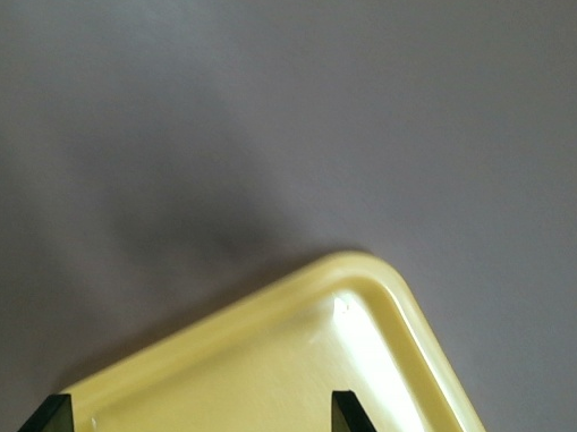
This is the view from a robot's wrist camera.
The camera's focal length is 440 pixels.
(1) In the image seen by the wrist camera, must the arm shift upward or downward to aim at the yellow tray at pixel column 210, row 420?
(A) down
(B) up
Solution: A
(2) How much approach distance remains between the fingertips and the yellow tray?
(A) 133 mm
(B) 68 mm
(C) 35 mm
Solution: A
